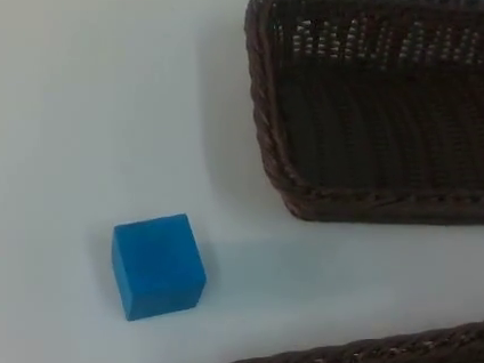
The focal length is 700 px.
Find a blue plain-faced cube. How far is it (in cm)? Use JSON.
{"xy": [156, 266], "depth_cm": 43.8}
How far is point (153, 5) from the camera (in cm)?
60.3
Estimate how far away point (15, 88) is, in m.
0.55
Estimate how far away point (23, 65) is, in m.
0.56
